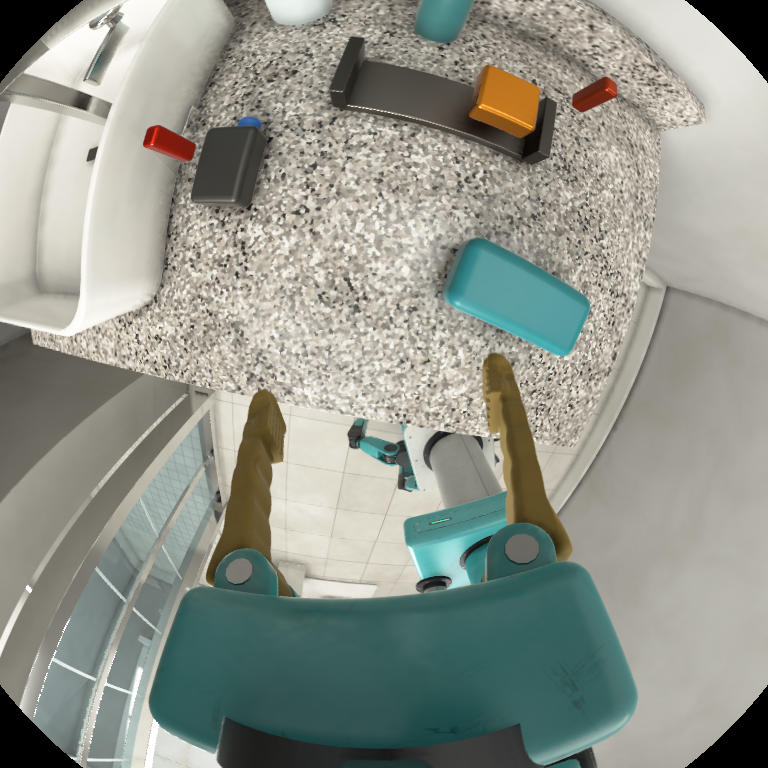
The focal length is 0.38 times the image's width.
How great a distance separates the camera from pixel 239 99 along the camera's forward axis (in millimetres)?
188

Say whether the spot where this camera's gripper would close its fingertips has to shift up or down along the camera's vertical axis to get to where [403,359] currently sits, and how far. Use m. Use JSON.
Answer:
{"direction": "up", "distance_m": 0.034}

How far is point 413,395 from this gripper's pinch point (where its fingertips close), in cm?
18.0

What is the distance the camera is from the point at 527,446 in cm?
9.7

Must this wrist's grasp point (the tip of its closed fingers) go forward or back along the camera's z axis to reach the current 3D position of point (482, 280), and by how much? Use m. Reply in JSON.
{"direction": "forward", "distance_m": 0.067}

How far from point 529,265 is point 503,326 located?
0.066 meters

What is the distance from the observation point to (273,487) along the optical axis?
1523 millimetres

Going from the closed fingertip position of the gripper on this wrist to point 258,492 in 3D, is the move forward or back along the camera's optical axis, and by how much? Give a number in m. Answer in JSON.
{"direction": "back", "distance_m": 0.070}

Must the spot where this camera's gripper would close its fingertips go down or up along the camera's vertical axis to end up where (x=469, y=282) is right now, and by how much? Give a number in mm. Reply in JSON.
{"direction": "up", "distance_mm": 97}

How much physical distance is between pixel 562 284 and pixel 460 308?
111 millimetres

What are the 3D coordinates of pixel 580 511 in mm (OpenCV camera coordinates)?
(1249, 810, 1457)

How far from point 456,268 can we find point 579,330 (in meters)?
0.146

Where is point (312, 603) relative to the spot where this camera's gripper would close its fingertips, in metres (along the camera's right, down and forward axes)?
(-0.012, 0.040, -0.128)

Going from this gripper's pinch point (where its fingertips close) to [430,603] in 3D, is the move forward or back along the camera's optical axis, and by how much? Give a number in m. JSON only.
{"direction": "back", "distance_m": 0.131}

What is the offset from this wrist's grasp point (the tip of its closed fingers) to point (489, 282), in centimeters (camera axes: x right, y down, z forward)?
(9.8, -9.8, 6.7)

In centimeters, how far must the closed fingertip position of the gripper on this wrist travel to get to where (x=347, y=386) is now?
17.1

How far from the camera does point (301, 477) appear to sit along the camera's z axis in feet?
4.909

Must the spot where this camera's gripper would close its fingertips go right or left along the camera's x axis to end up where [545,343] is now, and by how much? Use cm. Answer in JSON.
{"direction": "right", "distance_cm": 16.7}

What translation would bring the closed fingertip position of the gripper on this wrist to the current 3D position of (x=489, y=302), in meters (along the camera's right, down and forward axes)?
(0.100, -0.081, 0.075)

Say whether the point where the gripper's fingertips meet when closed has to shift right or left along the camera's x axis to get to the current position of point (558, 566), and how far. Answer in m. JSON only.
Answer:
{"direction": "right", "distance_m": 0.039}
